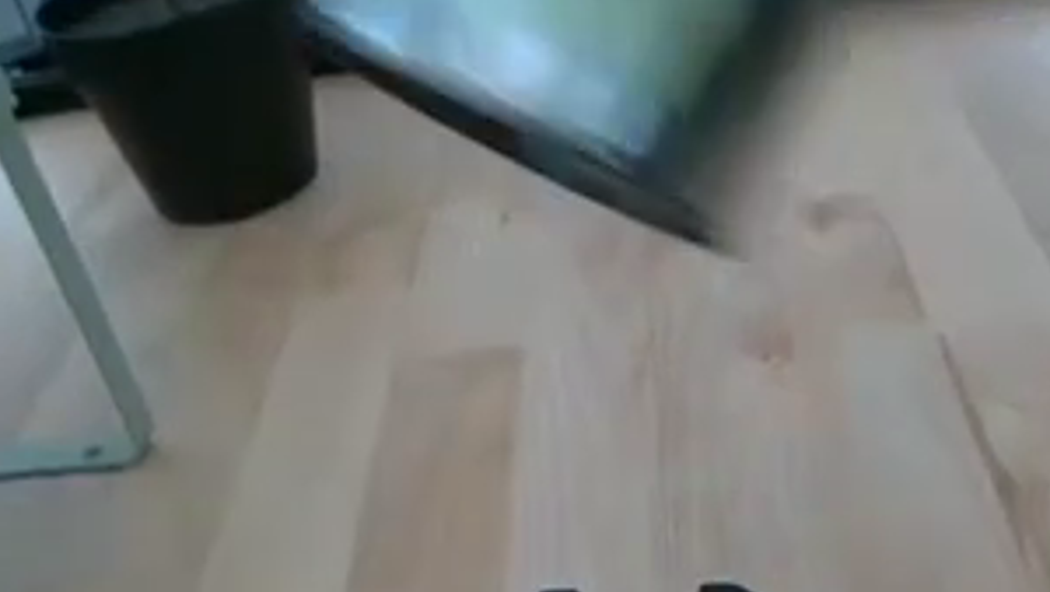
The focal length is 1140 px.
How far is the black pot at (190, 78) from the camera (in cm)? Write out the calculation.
True size: about 9.6 cm
Edges: (88, 102), (305, 65)
Size in pixels = sqrt((305 - 88)^2 + (102 - 65)^2) = 220 px
Distance = focal length * true size / size in pixels = 1140 * 9.6 / 220 = 49.7 cm
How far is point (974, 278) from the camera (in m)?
0.400
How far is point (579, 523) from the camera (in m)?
0.340
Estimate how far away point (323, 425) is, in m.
0.398
